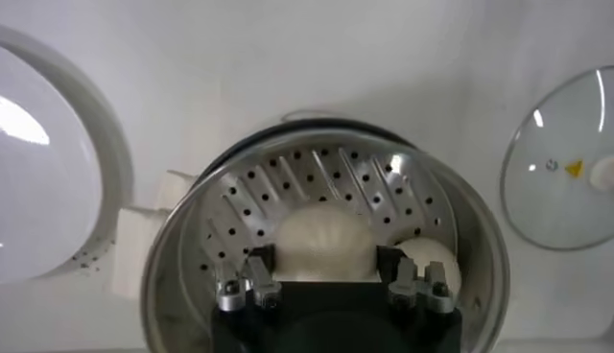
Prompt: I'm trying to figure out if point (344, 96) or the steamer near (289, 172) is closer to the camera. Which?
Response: steamer near (289, 172)

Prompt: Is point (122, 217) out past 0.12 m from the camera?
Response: Yes.

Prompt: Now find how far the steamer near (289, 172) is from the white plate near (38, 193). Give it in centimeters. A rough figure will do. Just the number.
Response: 36

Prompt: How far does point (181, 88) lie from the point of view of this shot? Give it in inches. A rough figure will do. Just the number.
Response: 16

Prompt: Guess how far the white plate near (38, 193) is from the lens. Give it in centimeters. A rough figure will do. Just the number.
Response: 41

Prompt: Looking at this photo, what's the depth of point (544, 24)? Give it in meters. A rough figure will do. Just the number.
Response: 0.42

